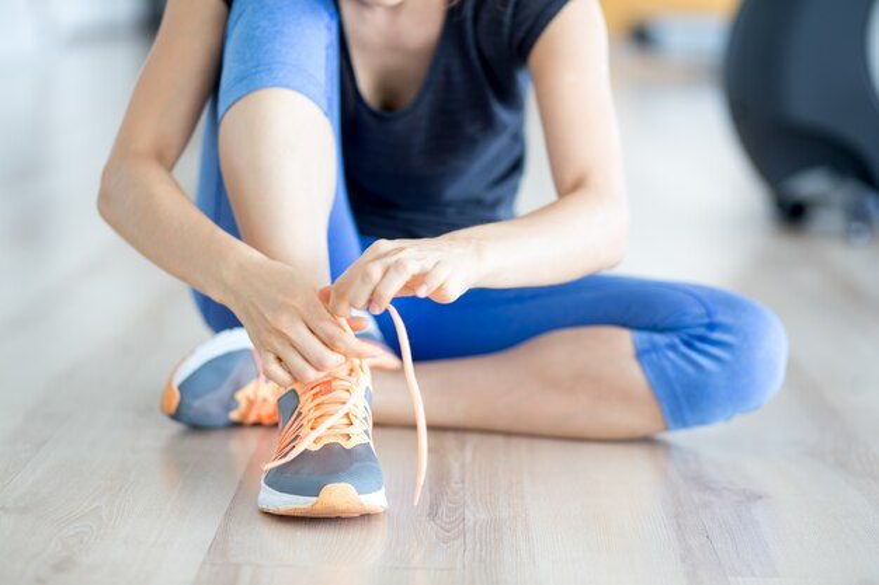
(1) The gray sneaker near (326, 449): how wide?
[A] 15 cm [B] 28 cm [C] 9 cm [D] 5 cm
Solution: C
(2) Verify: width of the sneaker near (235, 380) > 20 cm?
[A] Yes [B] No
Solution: B
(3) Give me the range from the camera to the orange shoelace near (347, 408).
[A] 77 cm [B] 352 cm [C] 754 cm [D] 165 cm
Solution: D
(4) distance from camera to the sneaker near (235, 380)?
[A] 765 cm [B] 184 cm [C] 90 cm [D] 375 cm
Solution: B
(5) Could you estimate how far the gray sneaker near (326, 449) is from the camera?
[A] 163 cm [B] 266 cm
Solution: A
